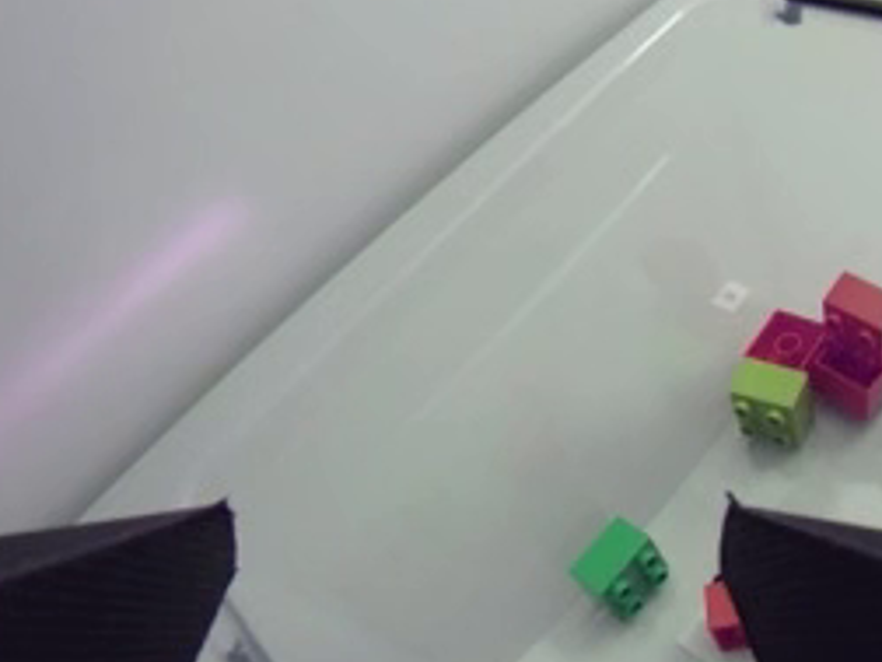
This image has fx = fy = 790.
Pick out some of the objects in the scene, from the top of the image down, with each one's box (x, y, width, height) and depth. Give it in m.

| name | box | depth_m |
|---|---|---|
| red toy brick | [746, 312, 80, 59] | 0.349 |
| lime green toy brick | [732, 357, 84, 91] | 0.319 |
| lime green toy brick | [570, 518, 98, 102] | 0.301 |
| red toy brick | [704, 578, 42, 73] | 0.272 |

